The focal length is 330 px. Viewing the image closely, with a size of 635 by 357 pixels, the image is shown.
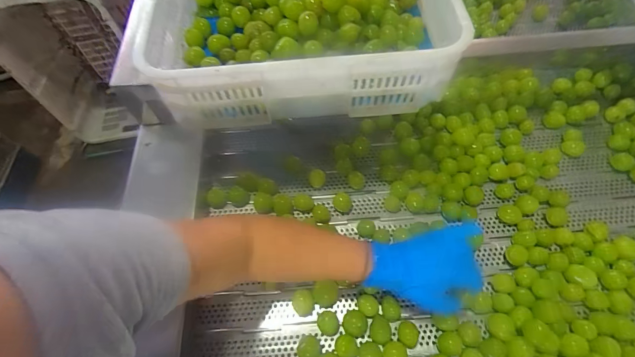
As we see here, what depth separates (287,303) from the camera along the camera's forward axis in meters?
0.495

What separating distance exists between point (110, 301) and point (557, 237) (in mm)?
596

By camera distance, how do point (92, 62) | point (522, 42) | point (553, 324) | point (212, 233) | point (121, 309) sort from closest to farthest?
point (121, 309) < point (212, 233) < point (553, 324) < point (522, 42) < point (92, 62)

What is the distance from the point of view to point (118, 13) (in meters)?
1.110

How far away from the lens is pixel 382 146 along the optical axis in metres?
0.619

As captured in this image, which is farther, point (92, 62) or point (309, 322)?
point (92, 62)

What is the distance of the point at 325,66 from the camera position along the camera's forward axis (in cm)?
37.0

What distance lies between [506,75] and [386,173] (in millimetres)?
332

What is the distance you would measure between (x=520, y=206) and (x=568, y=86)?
0.323m

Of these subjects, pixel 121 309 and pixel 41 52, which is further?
pixel 41 52

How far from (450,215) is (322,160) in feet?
0.784

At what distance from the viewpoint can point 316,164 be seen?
599 millimetres

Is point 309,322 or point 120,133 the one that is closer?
point 309,322

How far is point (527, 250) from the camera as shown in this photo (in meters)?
0.500

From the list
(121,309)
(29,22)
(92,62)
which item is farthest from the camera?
(92,62)

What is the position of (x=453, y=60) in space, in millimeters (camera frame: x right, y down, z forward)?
(157, -136, 375)

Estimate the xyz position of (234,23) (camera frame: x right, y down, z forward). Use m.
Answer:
(-0.131, -0.244, 0.512)

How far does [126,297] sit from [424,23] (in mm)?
500

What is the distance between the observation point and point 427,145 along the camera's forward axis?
0.598 metres

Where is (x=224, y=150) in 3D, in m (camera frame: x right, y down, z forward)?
(-0.177, -0.053, 0.619)

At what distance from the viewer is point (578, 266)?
487mm

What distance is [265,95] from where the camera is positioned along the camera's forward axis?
41.0 cm

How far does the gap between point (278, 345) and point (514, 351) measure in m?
0.321
